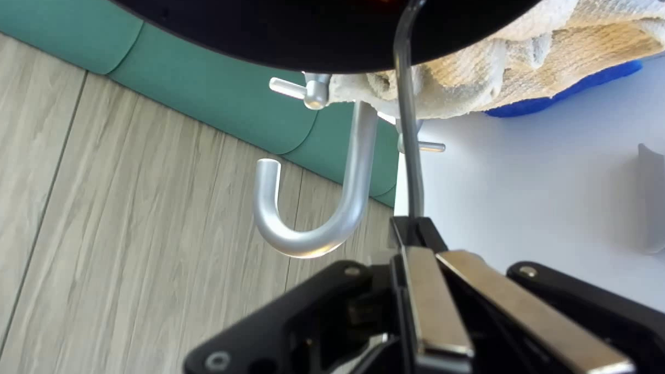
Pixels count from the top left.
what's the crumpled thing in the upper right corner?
It's a whitish and tan cloth that looks like a towel.

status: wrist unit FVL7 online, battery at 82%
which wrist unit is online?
unit FVL7

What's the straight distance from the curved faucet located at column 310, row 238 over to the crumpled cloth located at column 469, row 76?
151 mm

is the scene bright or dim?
bright, looks like daylight

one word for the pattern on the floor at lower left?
Woodgrain

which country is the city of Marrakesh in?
Marrakesh is in Morocco.

